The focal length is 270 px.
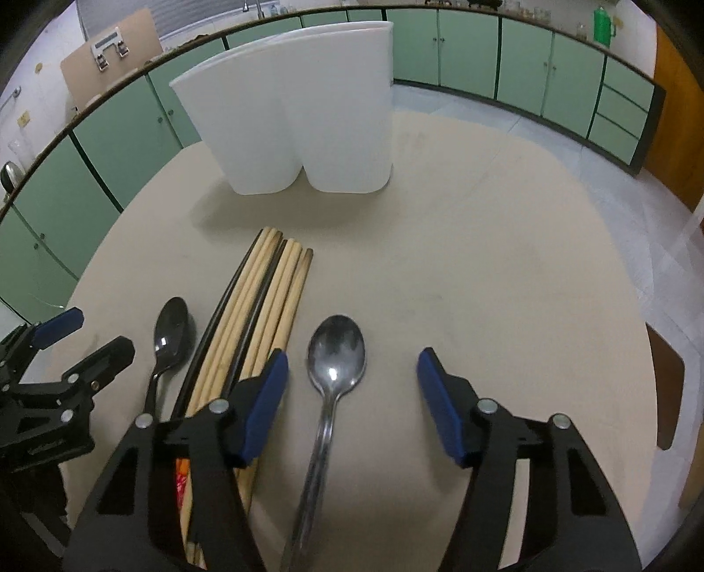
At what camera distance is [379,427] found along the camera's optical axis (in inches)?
4.20

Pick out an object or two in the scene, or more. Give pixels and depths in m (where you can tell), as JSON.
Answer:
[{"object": "black spoon", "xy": [170, 335], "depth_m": 0.131}, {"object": "silver spoon", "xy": [335, 357], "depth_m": 0.118}, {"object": "brown chair seat", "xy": [665, 387]}, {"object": "white two-compartment holder", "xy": [304, 119], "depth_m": 0.143}]

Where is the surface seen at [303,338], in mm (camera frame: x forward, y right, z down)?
(134, -25, 26)

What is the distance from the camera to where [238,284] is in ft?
0.512

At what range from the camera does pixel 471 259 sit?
0.481 feet

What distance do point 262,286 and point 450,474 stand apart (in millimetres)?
140

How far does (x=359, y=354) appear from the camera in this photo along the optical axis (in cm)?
12.0

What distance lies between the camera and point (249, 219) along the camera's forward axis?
7.52 inches

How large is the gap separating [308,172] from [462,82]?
2131 mm

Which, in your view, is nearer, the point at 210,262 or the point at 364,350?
the point at 364,350

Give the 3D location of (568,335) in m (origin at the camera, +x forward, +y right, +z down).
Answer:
(0.112, 0.119, 0.027)

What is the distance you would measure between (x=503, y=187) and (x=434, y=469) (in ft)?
0.644

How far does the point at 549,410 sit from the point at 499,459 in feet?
0.238

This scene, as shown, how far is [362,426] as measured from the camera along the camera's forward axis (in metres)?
0.108

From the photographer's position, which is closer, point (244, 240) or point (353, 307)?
point (353, 307)

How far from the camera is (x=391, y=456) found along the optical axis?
0.099 metres

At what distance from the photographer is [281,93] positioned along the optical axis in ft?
0.416

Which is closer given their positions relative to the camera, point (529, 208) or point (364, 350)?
point (364, 350)
